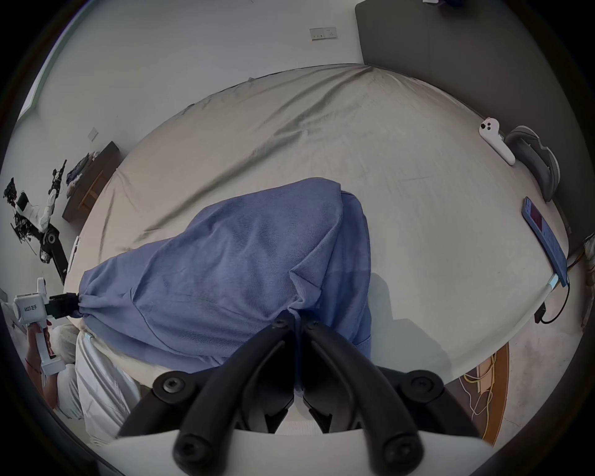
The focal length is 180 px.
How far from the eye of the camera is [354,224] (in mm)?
145

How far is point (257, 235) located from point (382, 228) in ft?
0.381

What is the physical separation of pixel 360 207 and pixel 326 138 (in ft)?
0.513

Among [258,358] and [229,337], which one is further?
[229,337]

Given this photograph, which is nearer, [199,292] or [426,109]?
[199,292]

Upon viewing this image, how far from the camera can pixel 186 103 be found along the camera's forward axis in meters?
0.901

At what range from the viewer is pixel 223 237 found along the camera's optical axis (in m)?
0.158

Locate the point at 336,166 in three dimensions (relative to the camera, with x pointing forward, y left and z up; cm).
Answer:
(20.8, -4.9, 9.1)

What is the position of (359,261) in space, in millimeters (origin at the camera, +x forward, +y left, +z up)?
(131, -48, -18)

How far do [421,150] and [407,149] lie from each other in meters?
0.025

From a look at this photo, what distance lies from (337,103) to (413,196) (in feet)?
0.988

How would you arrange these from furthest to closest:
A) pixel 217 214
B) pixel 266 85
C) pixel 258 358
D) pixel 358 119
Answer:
pixel 266 85, pixel 358 119, pixel 217 214, pixel 258 358

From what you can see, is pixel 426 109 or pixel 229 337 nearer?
pixel 229 337

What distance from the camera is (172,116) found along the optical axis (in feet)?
3.105

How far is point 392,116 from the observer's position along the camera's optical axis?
0.257 meters

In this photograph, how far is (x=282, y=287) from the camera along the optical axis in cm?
12.3

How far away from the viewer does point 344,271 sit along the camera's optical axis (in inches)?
4.94

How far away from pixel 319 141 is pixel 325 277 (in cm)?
21.5

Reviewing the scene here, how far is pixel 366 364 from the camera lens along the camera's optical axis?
54mm

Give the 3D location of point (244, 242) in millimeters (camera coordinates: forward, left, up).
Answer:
(149, 46, -3)

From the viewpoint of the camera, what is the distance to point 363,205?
6.78 inches

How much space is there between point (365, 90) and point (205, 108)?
2.542 ft

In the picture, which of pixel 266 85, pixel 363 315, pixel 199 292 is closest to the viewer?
pixel 363 315
